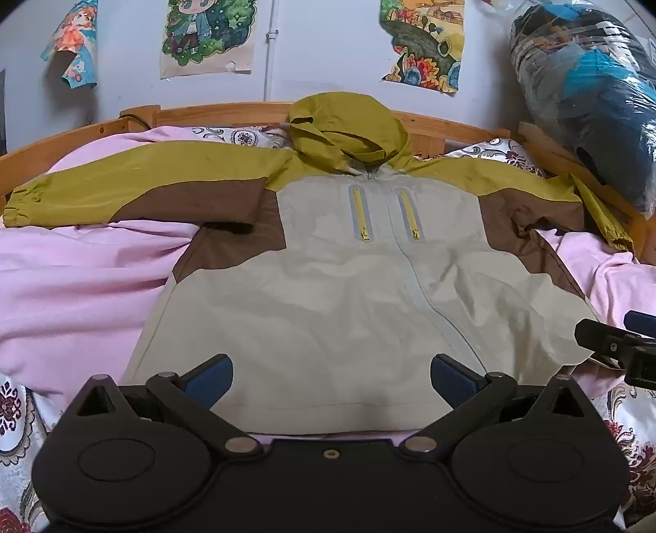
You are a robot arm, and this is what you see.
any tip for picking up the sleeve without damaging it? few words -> Pinch the fabric gently, don't yank
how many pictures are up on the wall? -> There are three pictures on the wall.
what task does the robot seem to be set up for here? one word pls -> Folding
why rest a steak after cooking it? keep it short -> So it keeps its juices
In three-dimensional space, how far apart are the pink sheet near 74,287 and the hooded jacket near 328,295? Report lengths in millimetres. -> About 256 mm.
